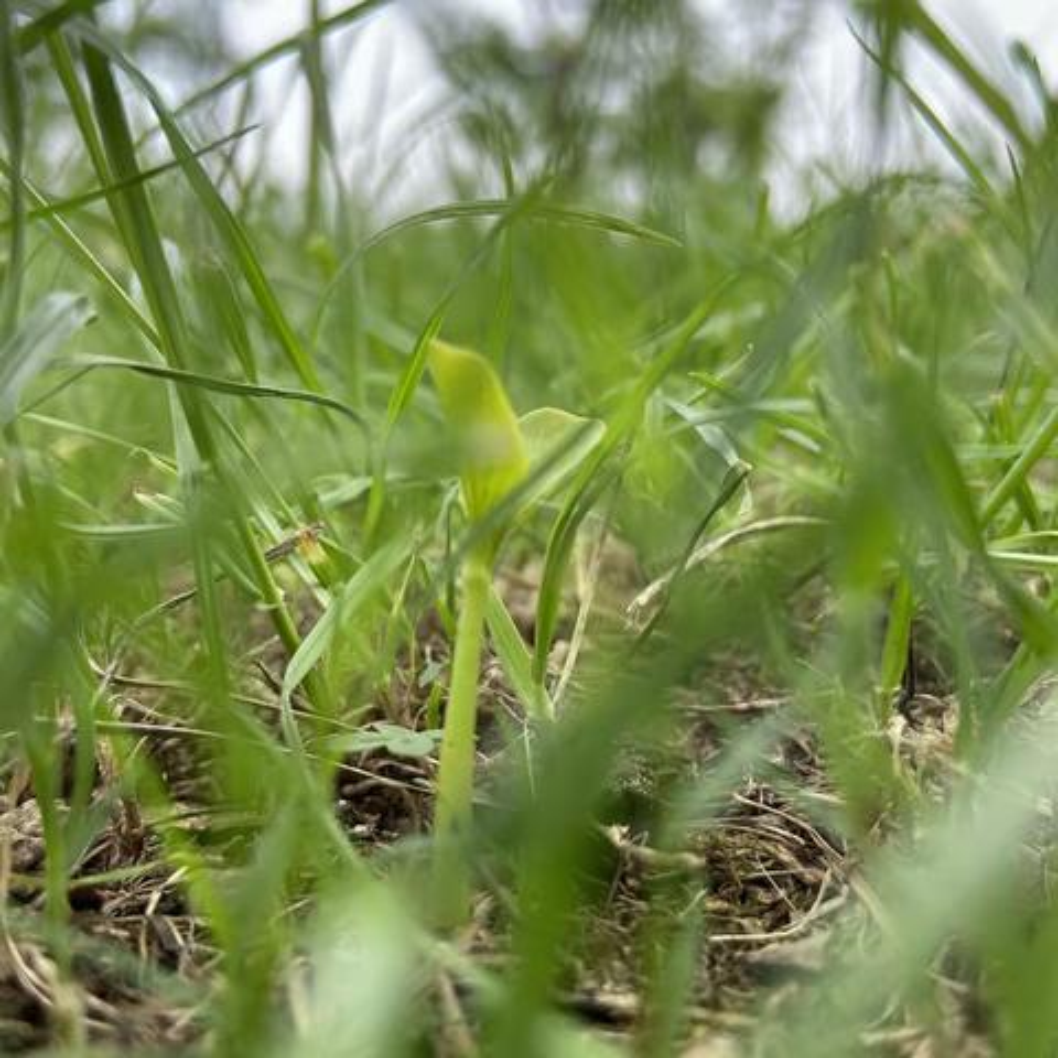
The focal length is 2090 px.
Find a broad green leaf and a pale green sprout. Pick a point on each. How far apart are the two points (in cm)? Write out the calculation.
Broad green leaf: pixel (479, 426), depth ≈ 22.3 cm
Pale green sprout: pixel (483, 494), depth ≈ 23.1 cm
Gap across the image ≈ 0.7 cm
Depth gap = 23.1 - 22.3 = 0.8 cm
Total distance = √(gap across the image² + depth gap²) = √(0.7² + 0.8²) = 1.1 cm
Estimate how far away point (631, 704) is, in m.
0.181
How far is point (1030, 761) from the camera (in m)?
0.204
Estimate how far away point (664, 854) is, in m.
0.227
